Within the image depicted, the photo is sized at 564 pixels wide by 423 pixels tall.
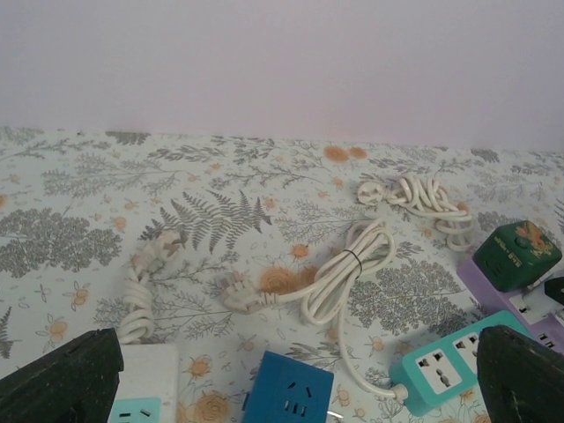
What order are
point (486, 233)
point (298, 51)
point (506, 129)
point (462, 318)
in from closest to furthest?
point (462, 318) → point (298, 51) → point (486, 233) → point (506, 129)

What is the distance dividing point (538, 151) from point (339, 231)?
0.509 meters

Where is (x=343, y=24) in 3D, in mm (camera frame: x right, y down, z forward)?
(78, -237, 478)

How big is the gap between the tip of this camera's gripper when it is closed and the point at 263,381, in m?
0.215

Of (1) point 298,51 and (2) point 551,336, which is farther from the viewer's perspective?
(1) point 298,51

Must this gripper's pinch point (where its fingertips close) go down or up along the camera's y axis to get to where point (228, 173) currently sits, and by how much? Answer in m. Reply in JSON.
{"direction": "up", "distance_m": 0.087}

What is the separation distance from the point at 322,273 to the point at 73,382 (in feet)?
1.119

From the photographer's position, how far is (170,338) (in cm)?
35.6

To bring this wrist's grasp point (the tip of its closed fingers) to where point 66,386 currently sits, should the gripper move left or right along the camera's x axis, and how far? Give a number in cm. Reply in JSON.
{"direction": "left", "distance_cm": 4.6}

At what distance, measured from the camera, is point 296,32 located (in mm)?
476

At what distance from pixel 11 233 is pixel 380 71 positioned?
498 millimetres

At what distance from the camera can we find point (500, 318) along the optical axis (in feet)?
1.323

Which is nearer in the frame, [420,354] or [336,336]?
[420,354]

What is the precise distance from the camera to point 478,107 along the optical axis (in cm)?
62.1

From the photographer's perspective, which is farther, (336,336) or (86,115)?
(86,115)

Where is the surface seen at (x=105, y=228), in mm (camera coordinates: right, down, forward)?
(-196, 19, 427)

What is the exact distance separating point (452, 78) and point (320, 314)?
1.379 ft

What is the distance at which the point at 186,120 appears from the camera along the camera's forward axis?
0.549m

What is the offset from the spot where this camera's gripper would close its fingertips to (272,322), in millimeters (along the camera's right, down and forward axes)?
(-13, 78, 292)

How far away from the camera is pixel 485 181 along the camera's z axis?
62.9 cm

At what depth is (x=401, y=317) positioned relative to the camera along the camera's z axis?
41.9 centimetres

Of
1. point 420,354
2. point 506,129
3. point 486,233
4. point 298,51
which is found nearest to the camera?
point 420,354

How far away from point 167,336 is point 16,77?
0.368m

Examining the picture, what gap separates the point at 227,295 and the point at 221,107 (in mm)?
289

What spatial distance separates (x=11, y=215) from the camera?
0.416 m

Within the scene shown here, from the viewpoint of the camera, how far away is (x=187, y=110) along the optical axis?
53.7 centimetres

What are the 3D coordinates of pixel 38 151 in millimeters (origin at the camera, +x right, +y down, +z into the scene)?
(-311, -77, 488)
